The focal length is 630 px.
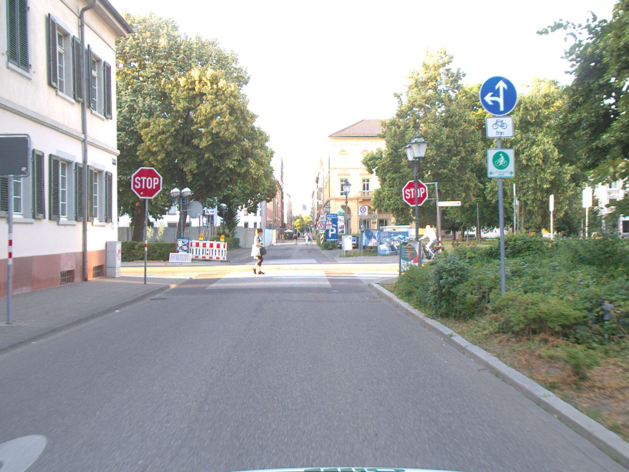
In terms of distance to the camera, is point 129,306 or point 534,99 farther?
point 534,99

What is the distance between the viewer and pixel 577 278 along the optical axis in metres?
8.67

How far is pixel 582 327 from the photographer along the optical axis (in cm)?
770

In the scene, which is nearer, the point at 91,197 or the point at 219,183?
the point at 91,197

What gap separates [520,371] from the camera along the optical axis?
22.1 feet

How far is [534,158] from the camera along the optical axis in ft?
121

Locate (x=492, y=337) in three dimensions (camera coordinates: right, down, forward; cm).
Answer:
(244, 132, 869)

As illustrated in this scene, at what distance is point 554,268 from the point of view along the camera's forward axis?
1071cm

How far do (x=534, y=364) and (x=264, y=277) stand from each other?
16.1 m

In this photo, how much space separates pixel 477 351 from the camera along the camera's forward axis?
806 centimetres

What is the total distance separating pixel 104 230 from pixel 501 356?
16.3 meters

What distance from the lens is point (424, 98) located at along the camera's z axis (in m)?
49.9

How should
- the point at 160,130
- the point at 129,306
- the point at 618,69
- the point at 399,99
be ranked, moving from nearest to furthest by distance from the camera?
the point at 618,69 → the point at 129,306 → the point at 160,130 → the point at 399,99

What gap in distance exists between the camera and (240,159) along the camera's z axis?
120 feet

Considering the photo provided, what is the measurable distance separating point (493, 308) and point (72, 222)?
1305 cm

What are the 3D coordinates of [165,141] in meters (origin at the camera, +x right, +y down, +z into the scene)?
(-8.31, -5.01, 35.50)

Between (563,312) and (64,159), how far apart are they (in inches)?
561

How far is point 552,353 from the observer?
20.4 feet

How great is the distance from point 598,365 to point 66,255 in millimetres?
15167

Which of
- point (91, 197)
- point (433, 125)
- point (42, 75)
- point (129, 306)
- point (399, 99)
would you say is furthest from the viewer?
point (399, 99)

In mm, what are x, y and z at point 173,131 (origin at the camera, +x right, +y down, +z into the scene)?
(-7864, -5581, 35597)

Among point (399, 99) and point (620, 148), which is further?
point (399, 99)

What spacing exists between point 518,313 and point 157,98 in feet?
107
